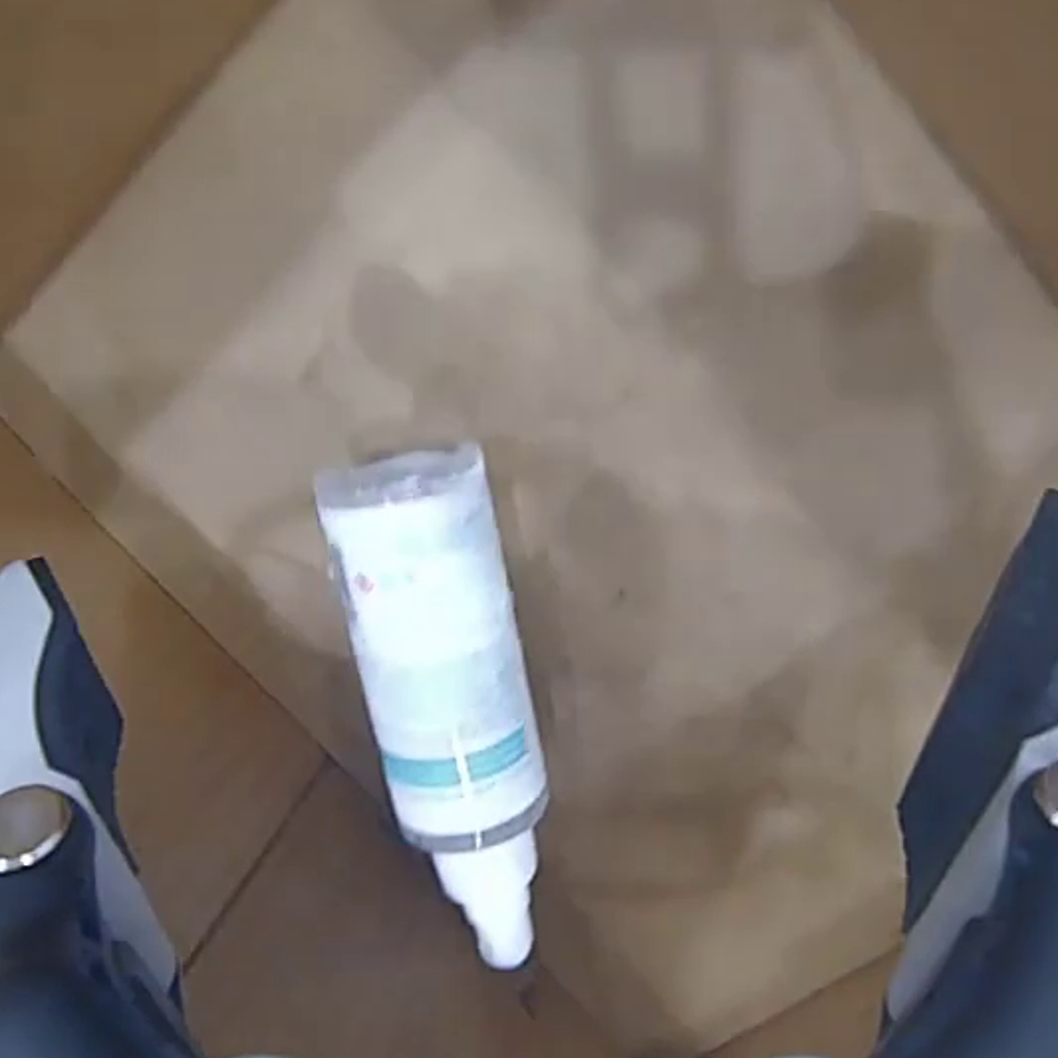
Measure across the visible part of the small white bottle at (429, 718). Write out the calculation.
Physical size ≈ 3.7 cm
Edges: (372, 732), (531, 695)
Apparent size = sqrt((531 - 372)^2 + (732 - 695)^2) = 163 px
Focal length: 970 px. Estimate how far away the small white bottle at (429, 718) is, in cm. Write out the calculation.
Depth = focal length * physical size / apparent size = 970 * 3.7 / 163 = 22.0 cm
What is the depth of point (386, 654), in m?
0.216
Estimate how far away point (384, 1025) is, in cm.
23.0
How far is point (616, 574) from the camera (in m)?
0.250
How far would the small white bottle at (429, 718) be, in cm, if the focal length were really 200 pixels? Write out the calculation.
Depth = focal length * physical size / apparent size = 200 * 3.7 / 163 = 4.5 cm
